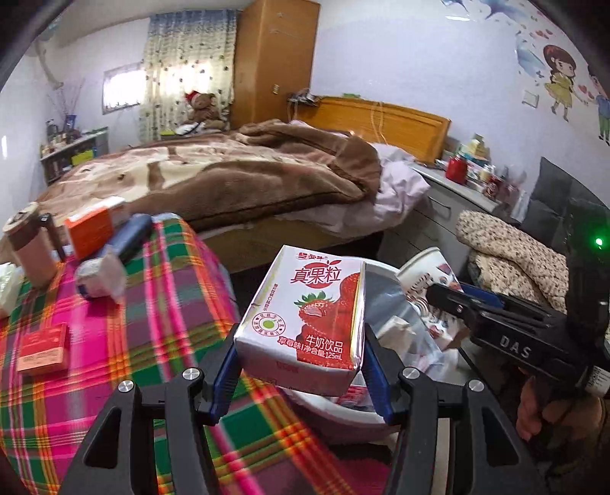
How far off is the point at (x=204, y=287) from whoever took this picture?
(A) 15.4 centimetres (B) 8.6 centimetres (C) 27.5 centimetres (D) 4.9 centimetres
C
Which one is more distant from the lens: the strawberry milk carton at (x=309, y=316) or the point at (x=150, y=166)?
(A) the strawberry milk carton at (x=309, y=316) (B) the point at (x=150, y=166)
B
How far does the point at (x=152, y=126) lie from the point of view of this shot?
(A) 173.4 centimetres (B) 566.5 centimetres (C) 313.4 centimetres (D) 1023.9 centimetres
A
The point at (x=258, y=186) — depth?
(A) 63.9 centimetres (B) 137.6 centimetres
A
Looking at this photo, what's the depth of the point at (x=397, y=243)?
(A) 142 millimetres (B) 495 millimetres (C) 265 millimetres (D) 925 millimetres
D
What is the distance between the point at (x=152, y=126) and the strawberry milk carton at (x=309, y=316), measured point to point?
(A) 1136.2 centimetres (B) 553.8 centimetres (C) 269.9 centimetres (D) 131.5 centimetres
C
